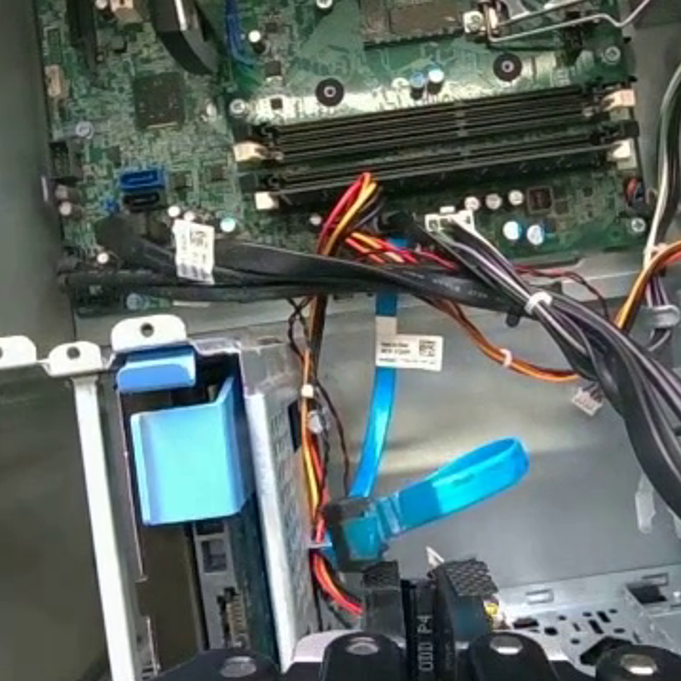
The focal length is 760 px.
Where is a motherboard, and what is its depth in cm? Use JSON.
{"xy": [277, 23], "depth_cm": 31.7}
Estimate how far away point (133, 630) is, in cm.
17.8
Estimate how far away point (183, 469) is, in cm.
17.4
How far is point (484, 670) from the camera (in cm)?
10.7
